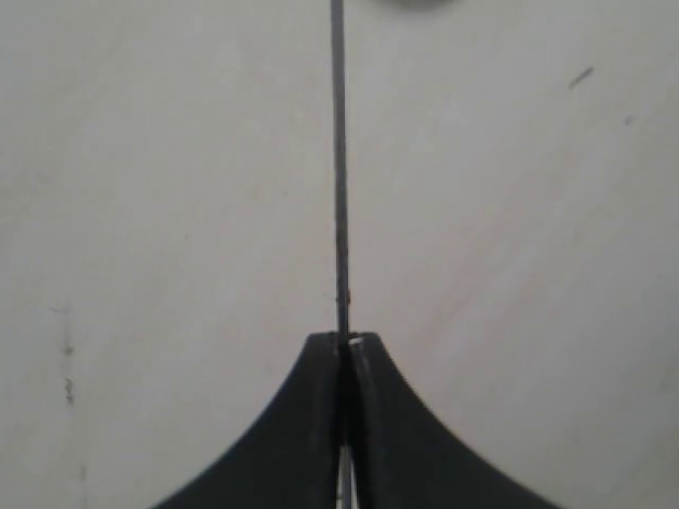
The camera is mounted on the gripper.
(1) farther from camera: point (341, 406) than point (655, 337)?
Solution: no
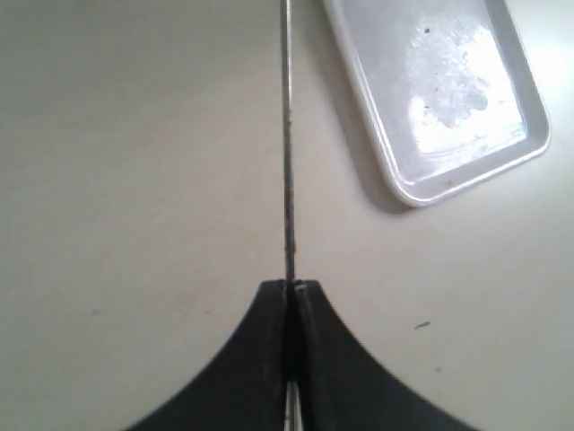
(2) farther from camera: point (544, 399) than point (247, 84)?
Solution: yes
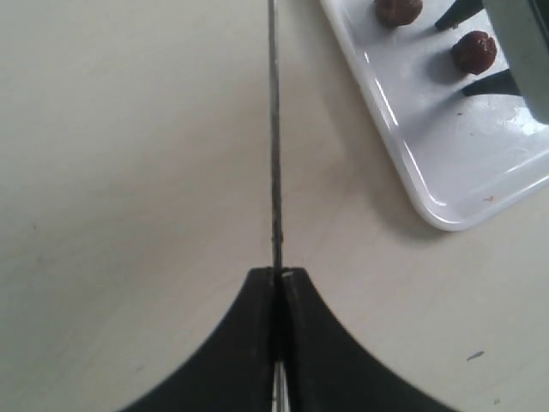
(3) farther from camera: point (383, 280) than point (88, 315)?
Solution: yes
